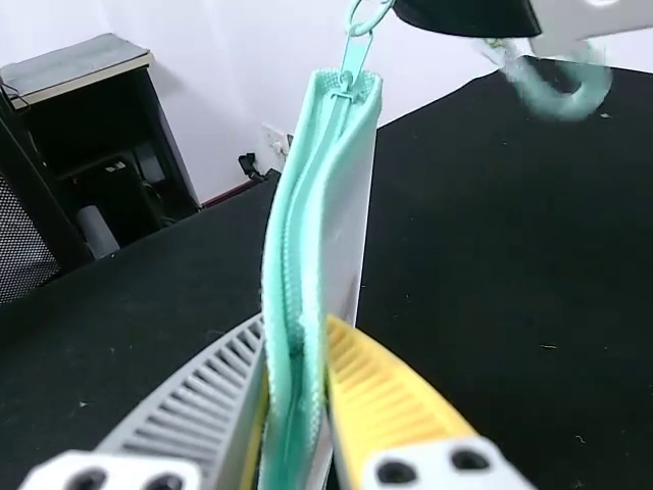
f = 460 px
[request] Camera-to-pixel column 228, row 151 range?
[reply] 214.3 cm
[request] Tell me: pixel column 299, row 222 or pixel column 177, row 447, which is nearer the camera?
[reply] Pixel column 177, row 447
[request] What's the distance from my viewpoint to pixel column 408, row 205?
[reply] 42.3 cm
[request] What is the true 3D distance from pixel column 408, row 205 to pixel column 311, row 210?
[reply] 32.3 cm
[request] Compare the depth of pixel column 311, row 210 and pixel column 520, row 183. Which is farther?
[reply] Pixel column 520, row 183
